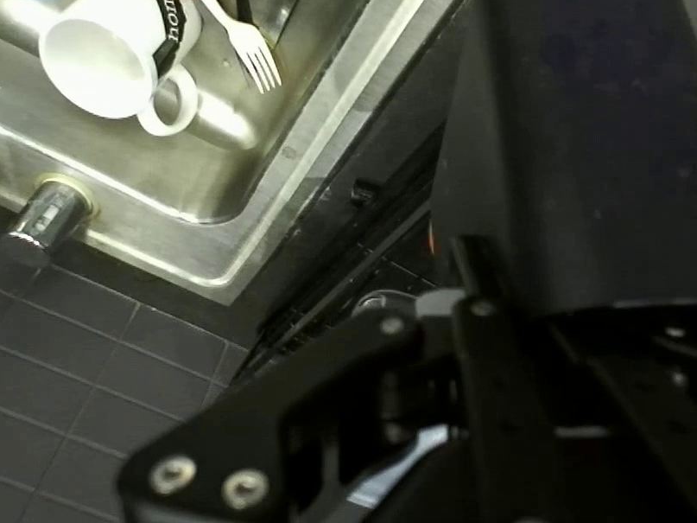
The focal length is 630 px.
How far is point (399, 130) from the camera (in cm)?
42.7
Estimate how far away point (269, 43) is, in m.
0.55
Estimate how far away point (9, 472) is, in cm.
50.5
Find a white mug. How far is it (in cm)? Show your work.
Position in the image: (117, 41)
Endpoints: (84, 109), (192, 2)
Apparent span = sqrt((192 - 84)**2 + (109 - 2)**2) = 152 px
Actual span ~ 12.2 cm
Distance = focal length * actual span / apparent span = 630 * 12.2 / 152 = 50.6 cm
